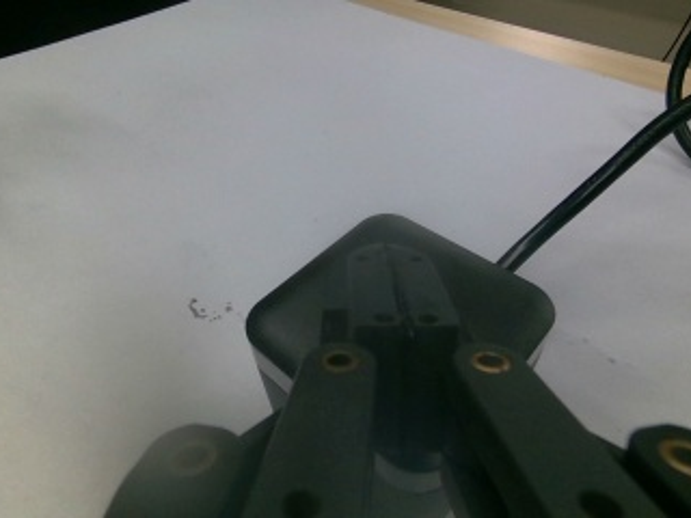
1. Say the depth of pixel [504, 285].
11.9 cm
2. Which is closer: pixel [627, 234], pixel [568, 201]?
pixel [568, 201]
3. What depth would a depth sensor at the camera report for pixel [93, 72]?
37.5 cm
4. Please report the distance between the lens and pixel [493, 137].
27.3 cm
